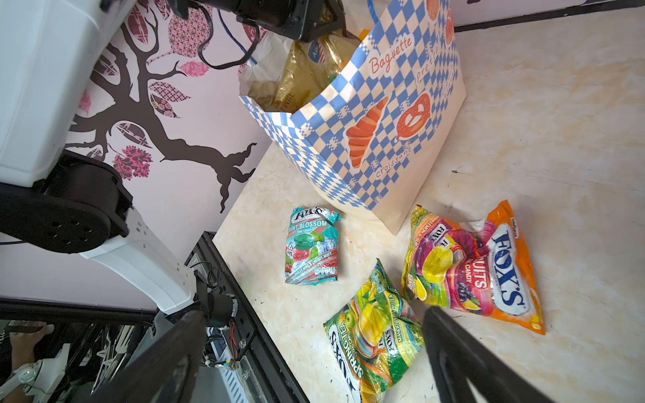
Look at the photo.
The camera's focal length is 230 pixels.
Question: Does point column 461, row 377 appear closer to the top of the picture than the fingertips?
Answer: No.

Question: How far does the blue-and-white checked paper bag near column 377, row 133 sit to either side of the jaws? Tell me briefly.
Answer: Probably 73mm right.

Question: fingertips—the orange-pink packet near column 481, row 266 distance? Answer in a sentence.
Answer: That's about 250mm.

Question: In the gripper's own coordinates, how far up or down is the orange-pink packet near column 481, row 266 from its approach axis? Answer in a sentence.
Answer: The gripper should go 98mm down.

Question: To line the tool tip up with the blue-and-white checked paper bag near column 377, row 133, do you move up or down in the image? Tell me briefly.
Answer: Up from the camera's view.

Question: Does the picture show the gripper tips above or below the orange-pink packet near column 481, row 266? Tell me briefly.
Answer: In the picture, the gripper tips are below the orange-pink packet near column 481, row 266.

